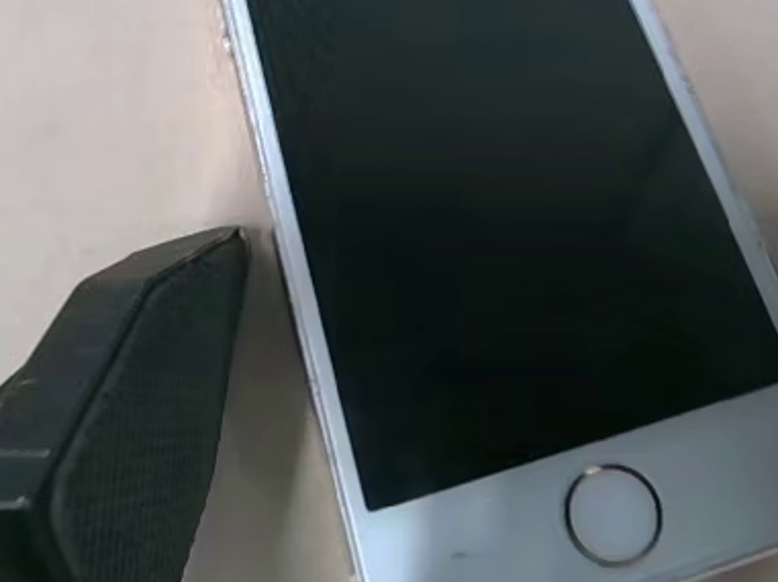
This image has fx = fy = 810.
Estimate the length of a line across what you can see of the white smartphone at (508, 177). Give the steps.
Real size ≈ 5.4 cm
Opposite edges: (280, 251), (700, 115)
Size in pixels = √((700 − 280)² + (251 − 115)²) = 441 px
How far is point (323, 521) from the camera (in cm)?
9.2
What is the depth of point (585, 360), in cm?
8.9
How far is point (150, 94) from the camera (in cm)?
11.2
